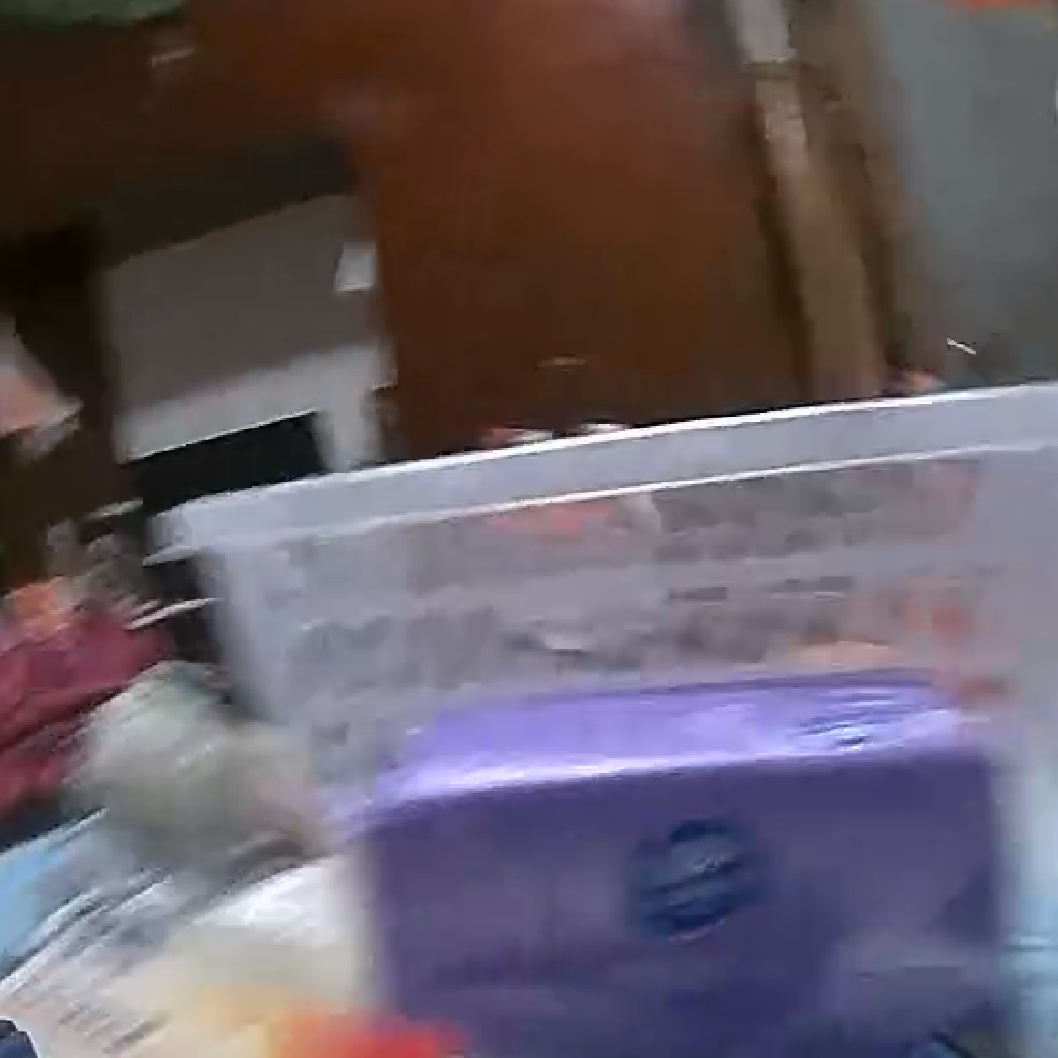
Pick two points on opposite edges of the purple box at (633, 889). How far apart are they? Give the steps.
True size ≈ 11.1 cm
Edge pixels: (372, 901), (1002, 874)
Size in pixels = √((1002 - 372)² + (901 - 874)²) = 631 px
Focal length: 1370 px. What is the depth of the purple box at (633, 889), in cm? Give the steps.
Distance = focal length · true size / size in pixels = 1370 · 11.1 / 631 = 24.1 cm
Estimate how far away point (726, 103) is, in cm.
249.8
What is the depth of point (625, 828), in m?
0.23
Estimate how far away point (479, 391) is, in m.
2.69
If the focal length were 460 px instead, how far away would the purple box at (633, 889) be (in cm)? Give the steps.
Distance = focal length · true size / size in pixels = 460 · 11.1 / 631 = 8.1 cm
